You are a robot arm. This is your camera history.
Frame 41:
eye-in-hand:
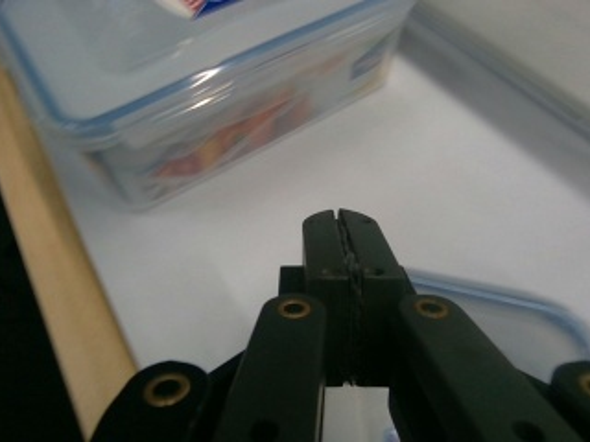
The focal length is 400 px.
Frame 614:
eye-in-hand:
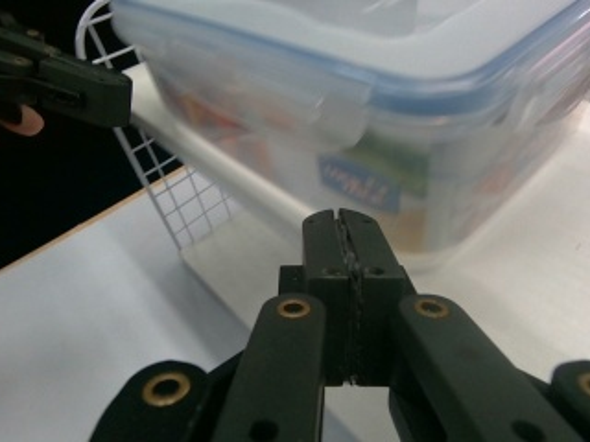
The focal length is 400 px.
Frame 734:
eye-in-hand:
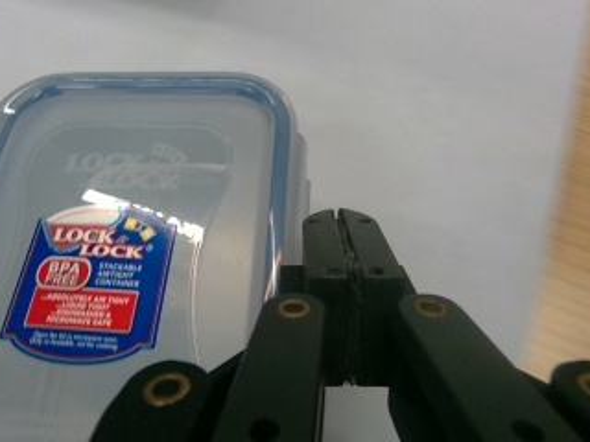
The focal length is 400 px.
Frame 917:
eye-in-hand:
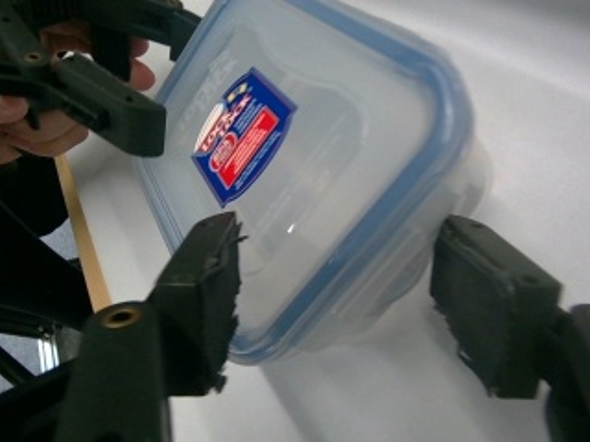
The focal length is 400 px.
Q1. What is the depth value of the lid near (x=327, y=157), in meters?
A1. Looks like 0.091 meters.

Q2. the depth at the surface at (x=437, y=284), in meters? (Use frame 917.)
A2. I'd estimate 0.087 meters.

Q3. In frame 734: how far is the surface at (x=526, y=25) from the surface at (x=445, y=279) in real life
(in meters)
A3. Just about 0.139 meters.

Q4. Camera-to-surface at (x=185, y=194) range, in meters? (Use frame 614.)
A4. Depth: 0.518 meters.

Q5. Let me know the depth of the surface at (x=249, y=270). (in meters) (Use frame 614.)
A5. Roughly 0.394 meters from the viewpoint.

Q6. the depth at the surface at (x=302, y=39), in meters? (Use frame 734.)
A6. 0.196 meters from the camera.

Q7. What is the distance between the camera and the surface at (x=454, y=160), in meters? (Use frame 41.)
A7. Estimated at 0.227 meters.

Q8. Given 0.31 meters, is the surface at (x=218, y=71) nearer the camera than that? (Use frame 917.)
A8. yes

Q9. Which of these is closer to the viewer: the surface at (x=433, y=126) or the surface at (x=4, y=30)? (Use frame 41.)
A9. The closer one is the surface at (x=4, y=30).

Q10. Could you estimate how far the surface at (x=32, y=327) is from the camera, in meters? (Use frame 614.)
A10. That's 0.407 meters.

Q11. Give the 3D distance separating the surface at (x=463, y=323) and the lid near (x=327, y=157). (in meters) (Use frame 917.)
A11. ~0.045 meters

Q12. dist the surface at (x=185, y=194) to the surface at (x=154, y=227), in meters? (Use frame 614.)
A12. About 0.061 meters.

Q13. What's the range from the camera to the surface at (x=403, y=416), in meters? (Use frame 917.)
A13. That's 0.123 meters.

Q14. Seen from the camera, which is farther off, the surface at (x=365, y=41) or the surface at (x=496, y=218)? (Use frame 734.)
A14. Looks like the surface at (x=365, y=41).

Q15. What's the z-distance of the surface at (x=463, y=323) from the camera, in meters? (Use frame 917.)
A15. Looks like 0.078 meters.

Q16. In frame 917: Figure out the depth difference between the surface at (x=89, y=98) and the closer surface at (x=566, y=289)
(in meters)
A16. 0.027 meters behind.

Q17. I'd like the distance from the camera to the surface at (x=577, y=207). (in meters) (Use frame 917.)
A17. Maybe 0.120 meters.

